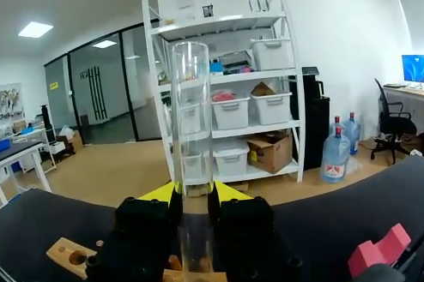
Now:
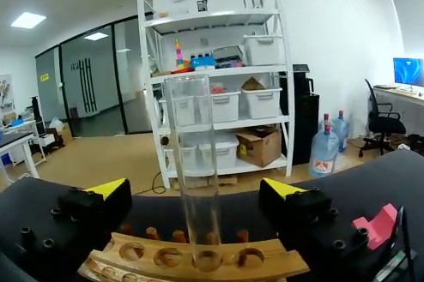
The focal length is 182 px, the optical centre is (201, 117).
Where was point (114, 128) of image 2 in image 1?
[125, 135]
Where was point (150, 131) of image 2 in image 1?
[160, 138]
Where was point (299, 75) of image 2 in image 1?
[309, 77]
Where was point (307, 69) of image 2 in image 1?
[317, 72]
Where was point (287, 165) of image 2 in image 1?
[299, 170]
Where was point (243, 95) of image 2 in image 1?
[252, 101]
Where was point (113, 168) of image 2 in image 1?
[123, 175]
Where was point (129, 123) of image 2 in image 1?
[139, 130]
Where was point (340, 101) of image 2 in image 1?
[350, 103]
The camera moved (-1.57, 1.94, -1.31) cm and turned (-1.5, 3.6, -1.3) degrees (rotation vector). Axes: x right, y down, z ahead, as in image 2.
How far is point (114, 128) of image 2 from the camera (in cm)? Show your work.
Match in image 1: (125, 135)
Lens distortion: too large to triangulate
Depth ≈ 343.1 cm
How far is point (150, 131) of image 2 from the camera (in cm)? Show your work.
Match in image 1: (160, 138)
Lens distortion: small
Without the rotation = (160, 138) rotated by (1.5, -3.6, 1.3) degrees = (147, 132)
Parallax in x = 147 − 150 = -3 px, too small to triangulate
Depth ≈ 340.7 cm
